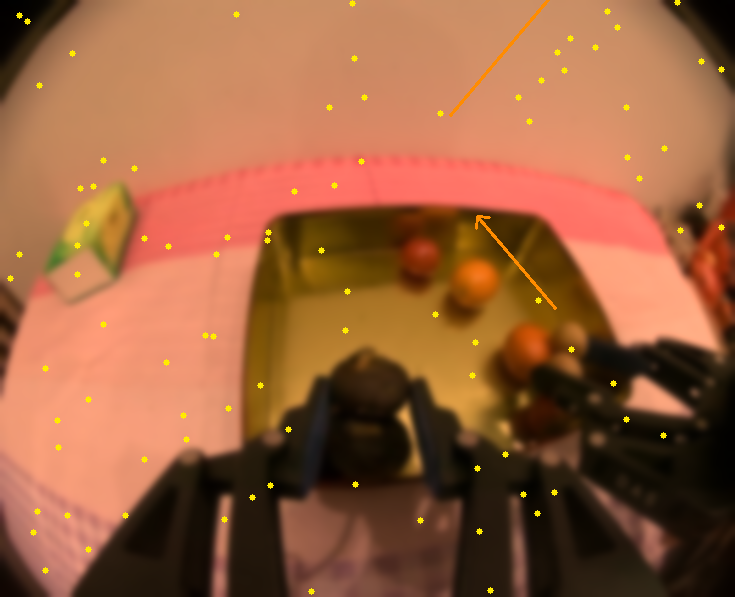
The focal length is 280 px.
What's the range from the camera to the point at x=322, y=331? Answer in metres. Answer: 0.194
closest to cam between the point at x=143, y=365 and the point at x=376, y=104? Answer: point at x=143, y=365
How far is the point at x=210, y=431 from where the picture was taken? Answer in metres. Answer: 0.149
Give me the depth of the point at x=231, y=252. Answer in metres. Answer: 0.234
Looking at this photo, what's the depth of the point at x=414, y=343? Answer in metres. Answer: 0.191
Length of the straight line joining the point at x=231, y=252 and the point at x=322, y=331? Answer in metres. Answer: 0.122
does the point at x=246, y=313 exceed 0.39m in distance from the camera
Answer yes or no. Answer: No.
